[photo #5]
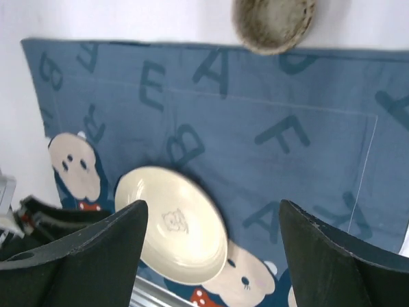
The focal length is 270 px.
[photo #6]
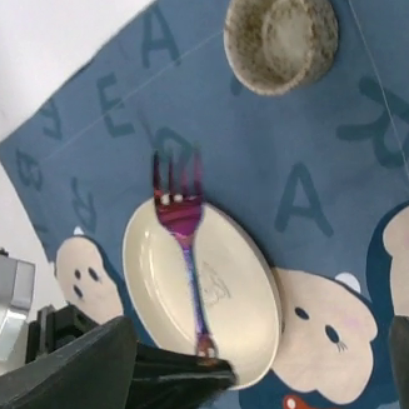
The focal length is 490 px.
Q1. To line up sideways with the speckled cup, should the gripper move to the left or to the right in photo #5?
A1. right

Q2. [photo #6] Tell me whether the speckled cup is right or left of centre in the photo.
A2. right

